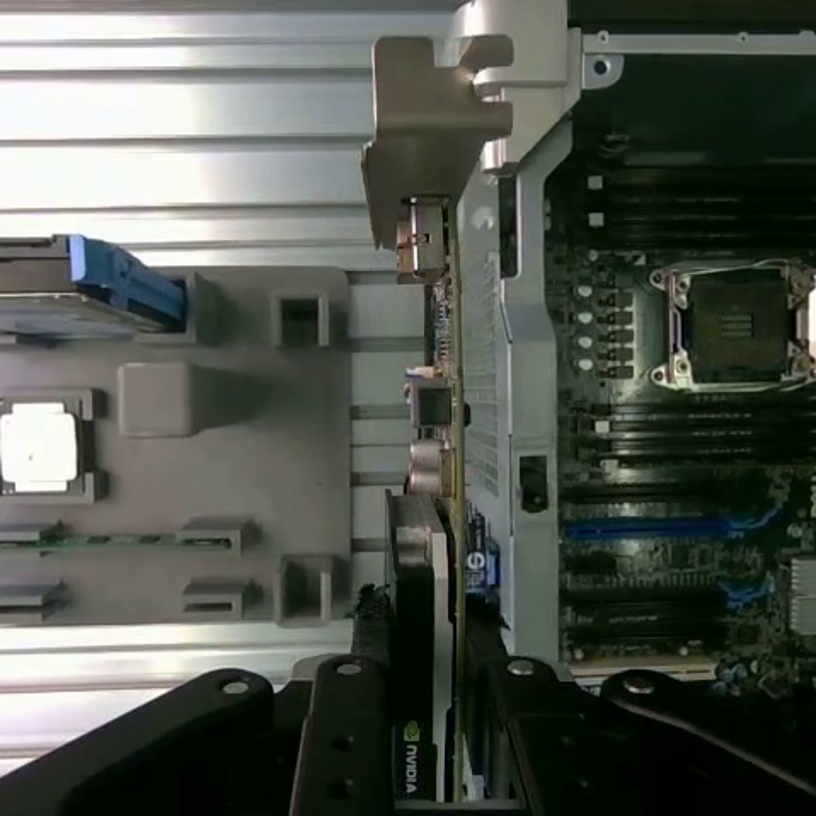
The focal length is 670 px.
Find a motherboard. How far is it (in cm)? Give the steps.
Position in the image: (743, 312)
Edge pixels: (743, 171), (743, 692)
Span in the image = 692 - 171 = 521 px
True span: about 30.3 cm
Distance from the camera = focal length * true span / span in the image = 670 * 30.3 / 521 = 39.0 cm
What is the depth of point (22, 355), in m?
0.385
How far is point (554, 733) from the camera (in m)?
0.086
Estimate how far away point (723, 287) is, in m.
0.384
